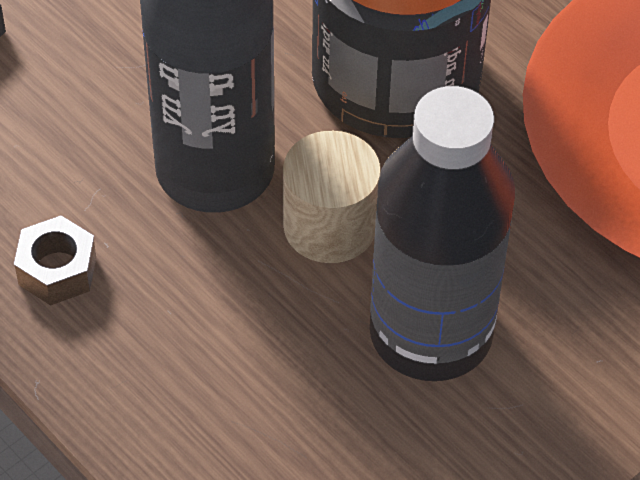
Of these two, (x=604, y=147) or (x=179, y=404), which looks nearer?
(x=179, y=404)

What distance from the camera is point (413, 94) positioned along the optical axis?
36.03 inches

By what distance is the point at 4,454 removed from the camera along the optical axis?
5.214 feet

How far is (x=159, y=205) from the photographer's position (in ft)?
3.03

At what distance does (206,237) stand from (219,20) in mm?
128

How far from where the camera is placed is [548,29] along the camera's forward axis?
962 mm

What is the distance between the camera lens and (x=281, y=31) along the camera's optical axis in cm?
98.5

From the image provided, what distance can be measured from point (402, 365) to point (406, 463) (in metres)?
0.04

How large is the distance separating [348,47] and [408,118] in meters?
0.05

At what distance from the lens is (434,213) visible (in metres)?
0.78

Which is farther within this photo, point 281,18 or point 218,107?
point 281,18

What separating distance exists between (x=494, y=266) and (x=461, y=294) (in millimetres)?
18

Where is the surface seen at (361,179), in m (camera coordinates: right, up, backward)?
(0.018, 0.026, -0.881)

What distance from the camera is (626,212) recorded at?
91.0 centimetres

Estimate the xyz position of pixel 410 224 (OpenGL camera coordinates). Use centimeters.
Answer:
(3.5, 0.6, -78.8)

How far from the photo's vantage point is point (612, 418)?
86.3 centimetres

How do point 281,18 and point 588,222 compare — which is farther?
point 281,18
